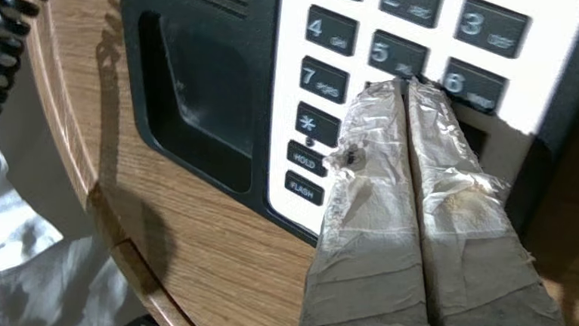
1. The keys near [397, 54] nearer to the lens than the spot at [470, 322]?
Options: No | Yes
No
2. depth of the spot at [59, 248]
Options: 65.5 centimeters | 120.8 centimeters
65.5 centimeters
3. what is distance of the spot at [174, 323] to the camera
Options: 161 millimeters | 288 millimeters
288 millimeters
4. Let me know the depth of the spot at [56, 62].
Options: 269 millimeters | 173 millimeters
269 millimeters
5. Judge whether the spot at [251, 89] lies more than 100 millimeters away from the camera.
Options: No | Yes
Yes
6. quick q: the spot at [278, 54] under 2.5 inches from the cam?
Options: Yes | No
No
